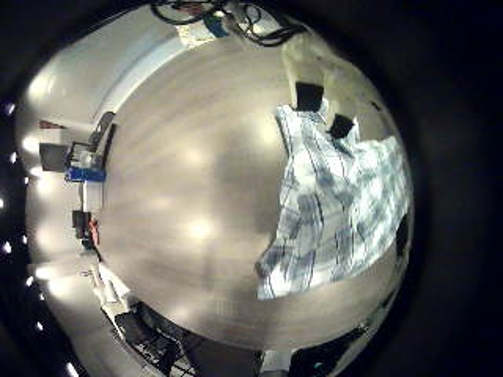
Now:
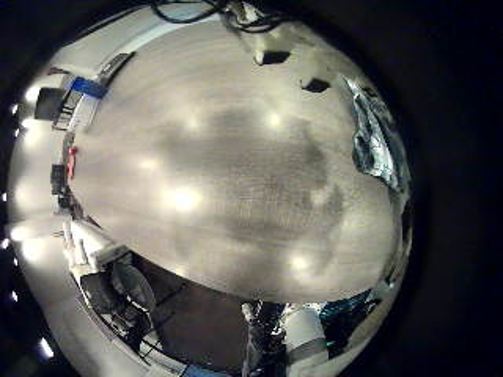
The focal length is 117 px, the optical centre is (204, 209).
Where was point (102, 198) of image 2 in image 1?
[130, 277]
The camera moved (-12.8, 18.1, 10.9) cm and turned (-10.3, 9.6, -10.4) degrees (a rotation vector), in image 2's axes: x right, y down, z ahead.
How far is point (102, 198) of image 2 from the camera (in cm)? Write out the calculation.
In image 1: (130, 277)
Lens distortion: too large to triangulate
Depth by eye ≈ 26.7 cm
